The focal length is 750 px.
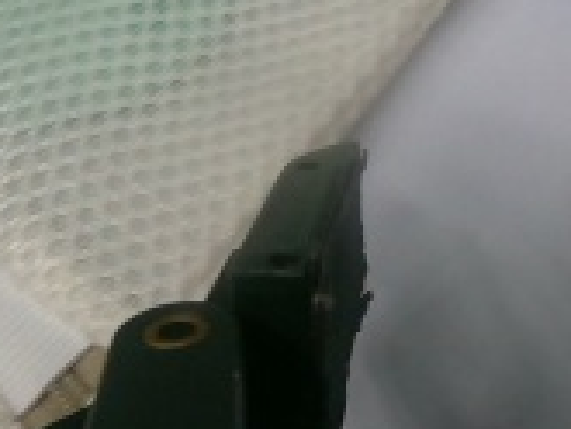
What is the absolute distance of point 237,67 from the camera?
0.471ft

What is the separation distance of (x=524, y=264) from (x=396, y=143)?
3.3 cm

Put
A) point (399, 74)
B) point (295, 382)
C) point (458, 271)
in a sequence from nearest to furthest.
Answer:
point (295, 382) < point (458, 271) < point (399, 74)

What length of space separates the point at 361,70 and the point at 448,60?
18 mm

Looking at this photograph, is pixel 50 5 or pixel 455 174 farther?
pixel 50 5

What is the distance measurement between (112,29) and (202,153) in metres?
0.035

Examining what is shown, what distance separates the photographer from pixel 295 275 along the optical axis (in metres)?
0.072

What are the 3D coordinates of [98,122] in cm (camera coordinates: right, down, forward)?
(-3.2, -1.7, 14.1)

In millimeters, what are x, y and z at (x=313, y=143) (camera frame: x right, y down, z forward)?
(5, -13, 134)

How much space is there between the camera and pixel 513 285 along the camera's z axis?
118 mm

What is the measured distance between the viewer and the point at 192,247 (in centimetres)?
11.4

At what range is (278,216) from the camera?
8.4 cm

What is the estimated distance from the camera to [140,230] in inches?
5.15

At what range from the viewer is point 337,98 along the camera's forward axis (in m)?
0.138

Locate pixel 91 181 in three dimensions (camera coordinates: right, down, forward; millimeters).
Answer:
(-32, -6, 137)

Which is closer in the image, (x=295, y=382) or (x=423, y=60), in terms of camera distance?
(x=295, y=382)

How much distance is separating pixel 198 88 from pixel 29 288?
4.5 cm

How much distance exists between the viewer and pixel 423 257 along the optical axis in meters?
0.123

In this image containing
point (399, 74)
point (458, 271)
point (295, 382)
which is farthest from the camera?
point (399, 74)

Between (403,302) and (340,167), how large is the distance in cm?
3.5

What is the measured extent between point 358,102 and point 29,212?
0.194ft

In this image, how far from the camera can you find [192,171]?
13.5cm

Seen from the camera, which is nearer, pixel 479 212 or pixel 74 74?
pixel 479 212
